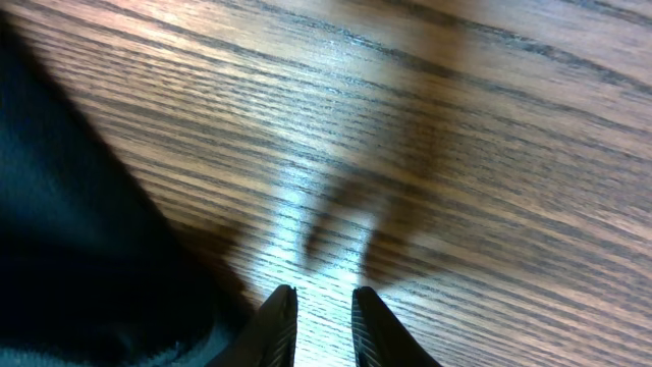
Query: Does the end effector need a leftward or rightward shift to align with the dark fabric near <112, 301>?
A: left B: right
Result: A: left
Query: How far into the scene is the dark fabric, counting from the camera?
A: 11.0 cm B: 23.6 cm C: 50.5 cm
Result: A: 11.0 cm
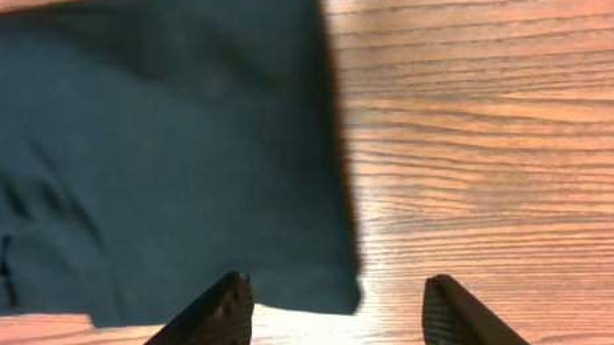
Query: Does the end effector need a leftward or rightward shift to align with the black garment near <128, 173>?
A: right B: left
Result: B: left
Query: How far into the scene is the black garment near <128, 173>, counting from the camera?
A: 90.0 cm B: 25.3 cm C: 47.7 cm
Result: B: 25.3 cm
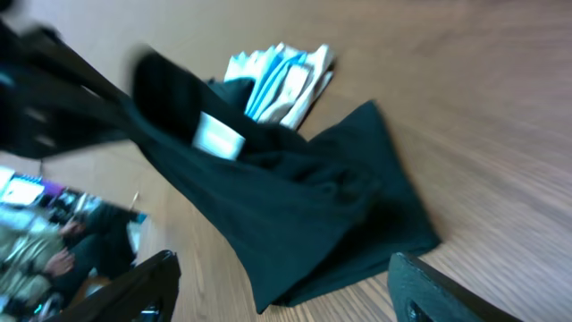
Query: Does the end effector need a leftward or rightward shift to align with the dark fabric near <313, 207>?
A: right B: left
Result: A: right
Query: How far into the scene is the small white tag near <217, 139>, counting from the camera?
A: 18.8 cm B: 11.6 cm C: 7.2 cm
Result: A: 18.8 cm
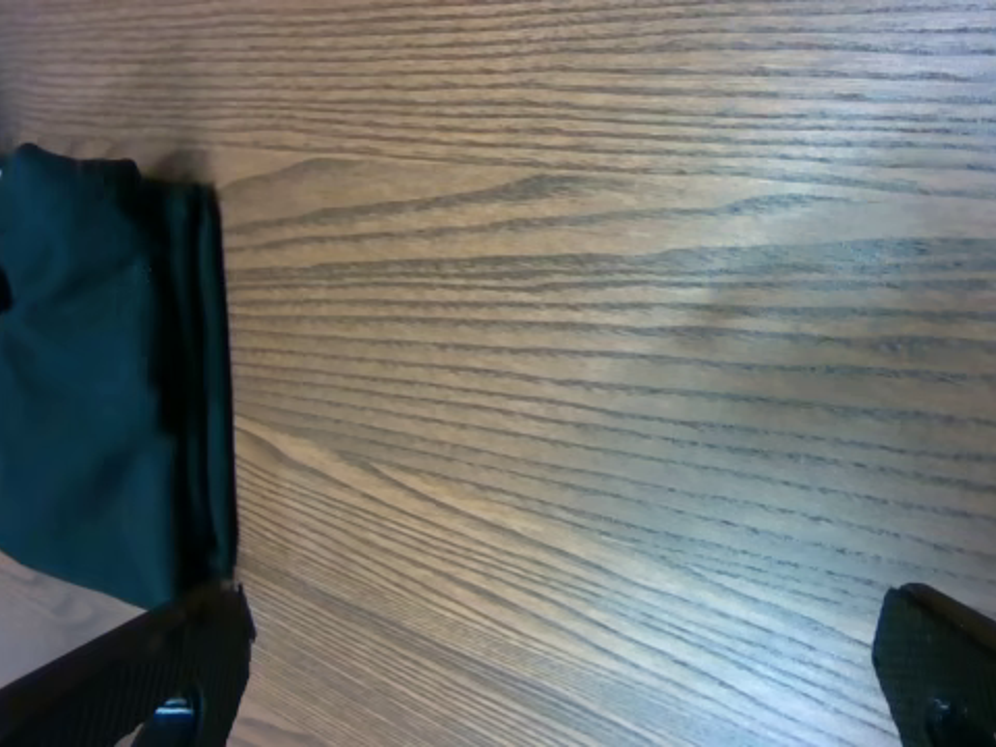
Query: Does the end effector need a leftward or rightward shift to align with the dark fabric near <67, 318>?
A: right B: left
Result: B: left
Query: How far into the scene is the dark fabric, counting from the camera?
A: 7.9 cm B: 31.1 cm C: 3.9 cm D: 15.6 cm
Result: B: 31.1 cm
